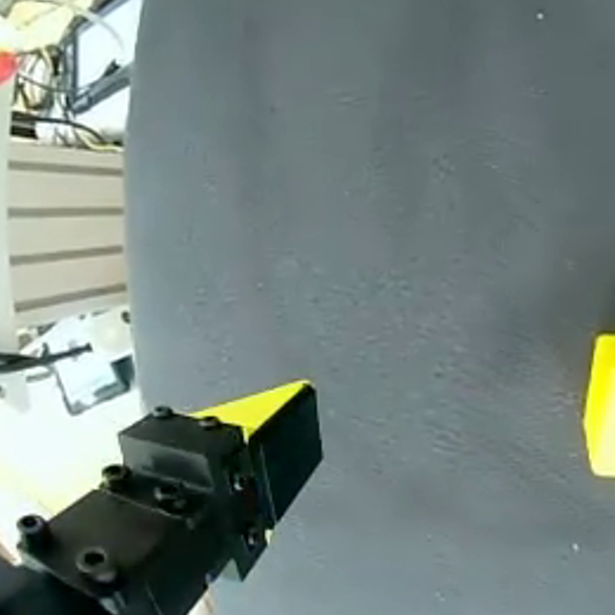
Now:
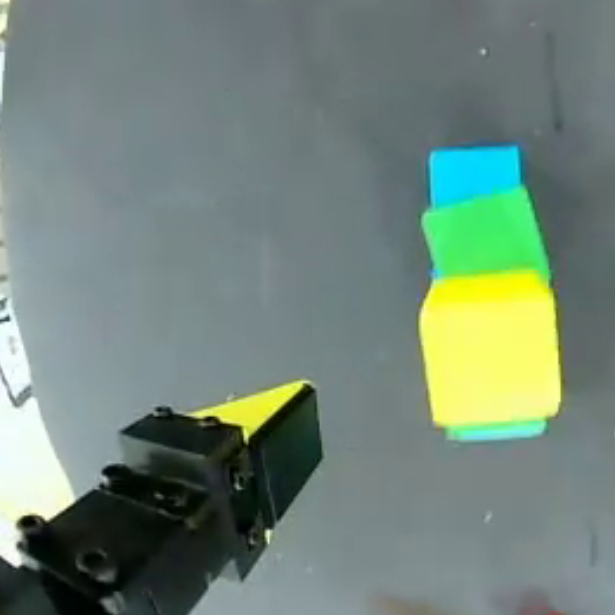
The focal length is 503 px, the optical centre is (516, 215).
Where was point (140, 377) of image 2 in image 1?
[403, 519]
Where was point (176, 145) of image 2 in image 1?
[544, 181]
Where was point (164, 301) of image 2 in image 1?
[485, 423]
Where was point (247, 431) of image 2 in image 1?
on the gripper
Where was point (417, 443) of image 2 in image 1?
out of view
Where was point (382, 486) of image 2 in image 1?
out of view
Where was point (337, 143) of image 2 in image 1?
out of view
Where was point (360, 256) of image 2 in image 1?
out of view
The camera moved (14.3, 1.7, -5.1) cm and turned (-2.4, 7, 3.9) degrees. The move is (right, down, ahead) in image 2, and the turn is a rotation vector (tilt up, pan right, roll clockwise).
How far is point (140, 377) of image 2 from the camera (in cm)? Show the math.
Same point in image 1: (403, 519)
Lens distortion: too large to triangulate
Depth ≈ 19.3 cm
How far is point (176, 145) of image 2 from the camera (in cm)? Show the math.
Same point in image 1: (544, 181)
Lens distortion: too large to triangulate
Depth ≈ 18.6 cm
